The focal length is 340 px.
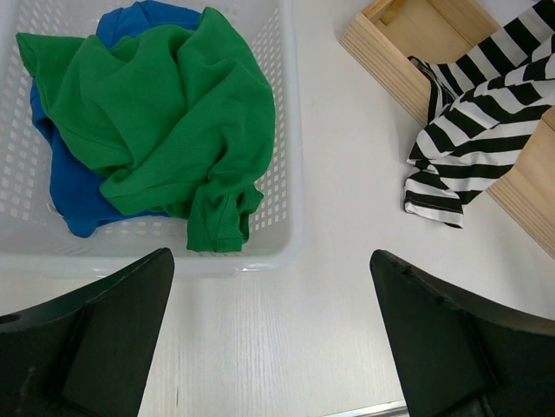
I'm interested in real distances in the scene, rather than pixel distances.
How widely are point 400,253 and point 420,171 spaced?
122 mm

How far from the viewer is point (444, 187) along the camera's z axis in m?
0.472

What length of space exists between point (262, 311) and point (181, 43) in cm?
27.6

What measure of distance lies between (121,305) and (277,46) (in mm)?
343

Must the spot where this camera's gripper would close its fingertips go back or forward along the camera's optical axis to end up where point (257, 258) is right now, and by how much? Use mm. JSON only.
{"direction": "forward", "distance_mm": 140}

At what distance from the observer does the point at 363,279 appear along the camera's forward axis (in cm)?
42.7

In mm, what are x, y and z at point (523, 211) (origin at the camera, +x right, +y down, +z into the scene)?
(376, 0, 514)

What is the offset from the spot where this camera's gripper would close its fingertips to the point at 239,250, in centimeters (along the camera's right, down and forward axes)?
(-3.4, 1.6, 16.1)

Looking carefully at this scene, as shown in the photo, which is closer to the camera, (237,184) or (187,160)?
(187,160)

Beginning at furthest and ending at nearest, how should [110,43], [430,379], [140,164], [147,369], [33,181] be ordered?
[110,43], [33,181], [140,164], [147,369], [430,379]

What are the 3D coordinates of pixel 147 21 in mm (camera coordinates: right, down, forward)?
(-138, -200, 351)

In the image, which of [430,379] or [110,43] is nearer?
[430,379]

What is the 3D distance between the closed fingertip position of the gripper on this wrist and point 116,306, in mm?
70

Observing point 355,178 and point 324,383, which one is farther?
point 355,178

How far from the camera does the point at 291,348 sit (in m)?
0.378

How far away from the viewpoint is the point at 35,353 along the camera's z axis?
0.063 m

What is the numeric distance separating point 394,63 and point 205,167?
1.122 feet

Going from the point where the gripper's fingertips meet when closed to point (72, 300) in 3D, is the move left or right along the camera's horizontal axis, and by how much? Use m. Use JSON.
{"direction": "left", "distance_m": 0.052}

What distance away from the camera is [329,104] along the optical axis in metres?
0.482

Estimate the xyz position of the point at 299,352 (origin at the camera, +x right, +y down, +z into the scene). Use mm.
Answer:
(23, 158, 380)

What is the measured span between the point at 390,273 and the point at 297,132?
231 millimetres

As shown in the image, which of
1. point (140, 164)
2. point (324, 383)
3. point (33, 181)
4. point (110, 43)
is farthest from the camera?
point (324, 383)

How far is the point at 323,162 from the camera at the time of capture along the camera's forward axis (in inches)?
17.85

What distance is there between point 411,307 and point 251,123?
0.238 m

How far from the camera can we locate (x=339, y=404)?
378 mm

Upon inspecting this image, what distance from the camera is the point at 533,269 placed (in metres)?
0.518

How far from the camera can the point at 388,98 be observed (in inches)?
20.43
